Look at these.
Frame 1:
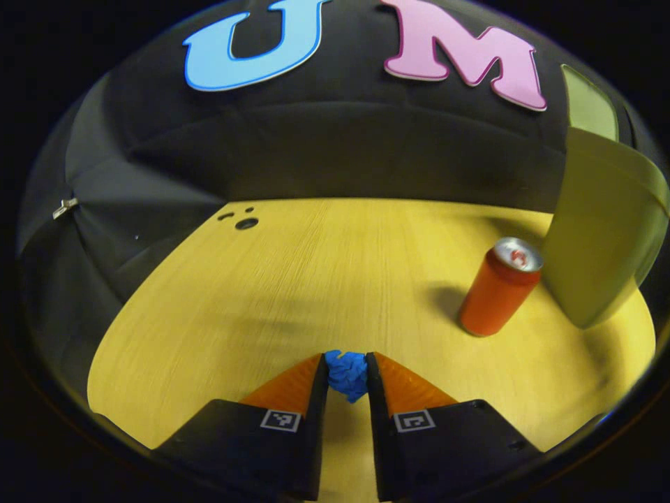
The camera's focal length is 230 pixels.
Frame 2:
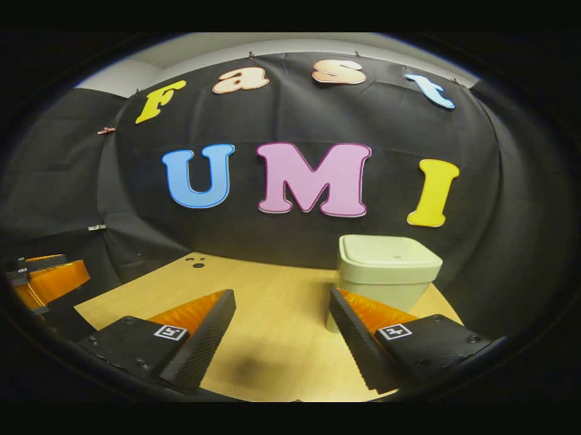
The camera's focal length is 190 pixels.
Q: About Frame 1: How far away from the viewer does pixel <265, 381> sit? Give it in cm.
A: 17.9 cm
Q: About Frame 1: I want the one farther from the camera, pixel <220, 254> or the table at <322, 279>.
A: pixel <220, 254>
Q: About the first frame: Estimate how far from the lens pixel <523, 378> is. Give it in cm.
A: 13.3 cm
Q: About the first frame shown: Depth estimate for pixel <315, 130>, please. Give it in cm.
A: 38.5 cm
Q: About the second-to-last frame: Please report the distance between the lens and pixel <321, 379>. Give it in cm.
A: 10.4 cm
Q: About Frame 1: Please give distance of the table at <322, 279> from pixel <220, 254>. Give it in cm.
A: 20.8 cm
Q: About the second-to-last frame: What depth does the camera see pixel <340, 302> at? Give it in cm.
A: 27.0 cm
